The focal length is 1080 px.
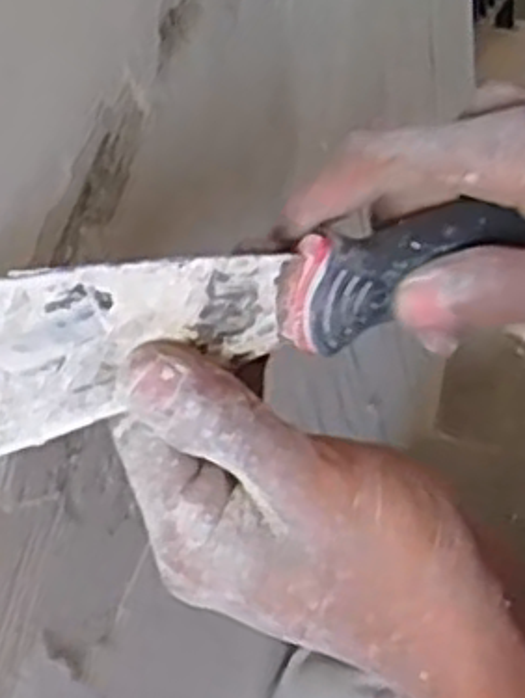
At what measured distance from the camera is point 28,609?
31.8 centimetres

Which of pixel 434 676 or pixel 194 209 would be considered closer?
pixel 434 676

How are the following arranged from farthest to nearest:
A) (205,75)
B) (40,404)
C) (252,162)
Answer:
(252,162), (205,75), (40,404)

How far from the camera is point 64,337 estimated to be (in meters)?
0.250

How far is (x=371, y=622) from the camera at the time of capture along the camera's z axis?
272mm

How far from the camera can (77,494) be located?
1.088 ft

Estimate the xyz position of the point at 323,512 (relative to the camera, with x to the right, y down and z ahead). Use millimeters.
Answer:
(15, 38, 265)

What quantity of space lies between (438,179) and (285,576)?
0.345 ft

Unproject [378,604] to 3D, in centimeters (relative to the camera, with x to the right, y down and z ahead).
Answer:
(2.8, 6.0, 27.0)

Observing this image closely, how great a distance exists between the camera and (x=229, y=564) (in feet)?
0.901

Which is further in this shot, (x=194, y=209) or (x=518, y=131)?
(x=194, y=209)

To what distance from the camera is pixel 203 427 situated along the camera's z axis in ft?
0.877

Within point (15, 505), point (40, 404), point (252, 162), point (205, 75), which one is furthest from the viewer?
point (252, 162)

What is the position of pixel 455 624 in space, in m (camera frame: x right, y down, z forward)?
(0.047, 0.065, 0.273)

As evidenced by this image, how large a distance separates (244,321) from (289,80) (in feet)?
0.724

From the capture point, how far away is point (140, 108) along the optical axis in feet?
1.048

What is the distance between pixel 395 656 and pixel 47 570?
0.349ft

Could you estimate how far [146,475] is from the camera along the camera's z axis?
0.915ft

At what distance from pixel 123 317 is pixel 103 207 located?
0.214 feet

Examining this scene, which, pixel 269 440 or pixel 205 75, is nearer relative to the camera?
pixel 269 440

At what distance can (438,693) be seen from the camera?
277 millimetres

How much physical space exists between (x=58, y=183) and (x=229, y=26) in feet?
0.429

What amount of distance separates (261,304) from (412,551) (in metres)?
0.070
